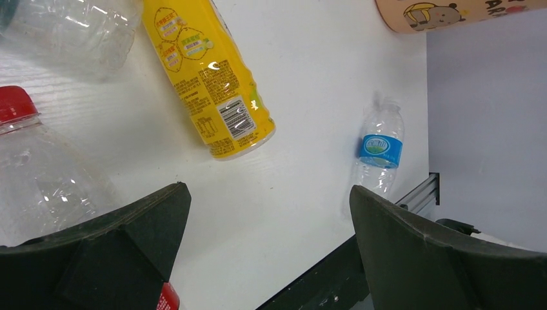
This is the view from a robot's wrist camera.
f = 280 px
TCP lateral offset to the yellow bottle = 1.9 inches to the left
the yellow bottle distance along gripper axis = 4.2 inches
